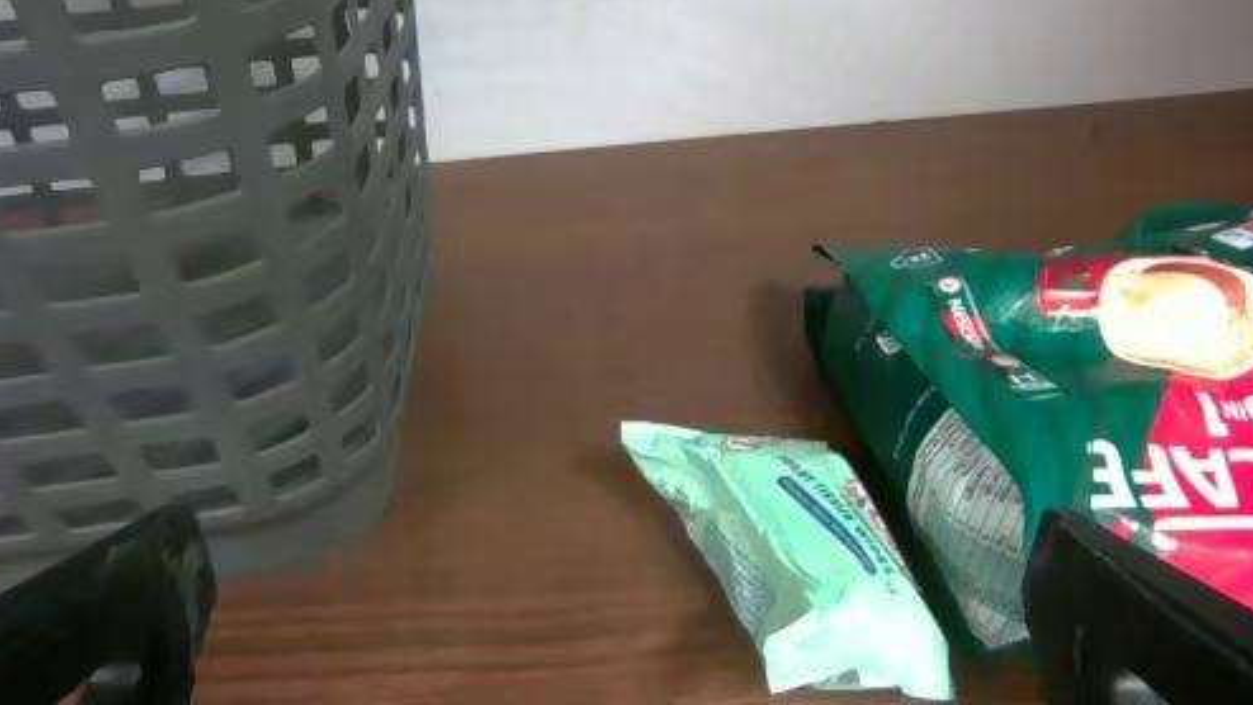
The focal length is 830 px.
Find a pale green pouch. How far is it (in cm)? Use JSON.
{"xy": [792, 551], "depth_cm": 23.9}
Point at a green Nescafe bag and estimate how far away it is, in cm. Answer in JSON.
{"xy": [1135, 401], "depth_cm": 26.1}
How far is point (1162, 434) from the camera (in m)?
0.252
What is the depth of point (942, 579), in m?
0.283
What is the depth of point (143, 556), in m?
0.082
